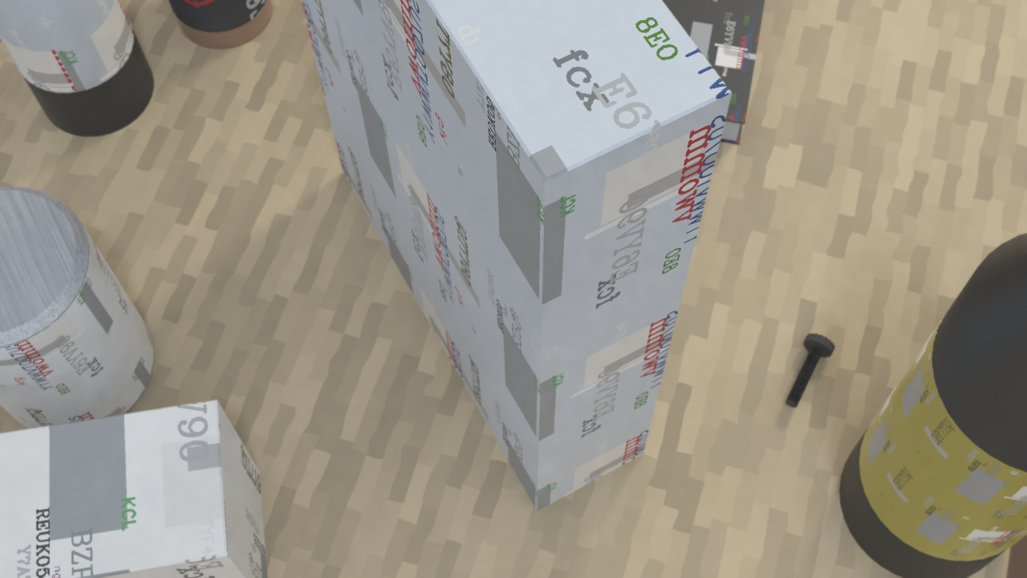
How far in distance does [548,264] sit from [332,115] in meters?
0.27

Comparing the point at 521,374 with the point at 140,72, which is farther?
the point at 140,72

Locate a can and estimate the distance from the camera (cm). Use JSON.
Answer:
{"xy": [63, 319], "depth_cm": 51.5}

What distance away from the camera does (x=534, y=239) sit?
0.36m

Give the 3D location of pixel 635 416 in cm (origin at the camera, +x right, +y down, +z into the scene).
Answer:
(5.1, 5.3, 53.7)

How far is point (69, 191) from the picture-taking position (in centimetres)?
66.1

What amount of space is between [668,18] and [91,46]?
1.209 ft

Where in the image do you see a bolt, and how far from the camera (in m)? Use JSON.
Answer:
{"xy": [815, 352], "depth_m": 0.607}

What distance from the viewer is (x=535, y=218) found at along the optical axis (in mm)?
350

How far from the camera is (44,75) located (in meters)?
0.63

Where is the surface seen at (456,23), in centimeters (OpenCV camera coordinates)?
(-1.5, -7.1, 34.7)

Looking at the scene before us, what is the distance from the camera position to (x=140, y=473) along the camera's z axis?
49.8 cm

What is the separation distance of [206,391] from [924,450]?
0.33 m

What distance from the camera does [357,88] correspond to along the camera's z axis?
513 millimetres

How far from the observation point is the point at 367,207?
64.1cm

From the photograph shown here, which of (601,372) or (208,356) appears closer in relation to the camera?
(601,372)

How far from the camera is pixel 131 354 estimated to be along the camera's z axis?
0.58 meters

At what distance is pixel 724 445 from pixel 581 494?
7.1 centimetres

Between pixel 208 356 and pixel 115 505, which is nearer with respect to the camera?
pixel 115 505
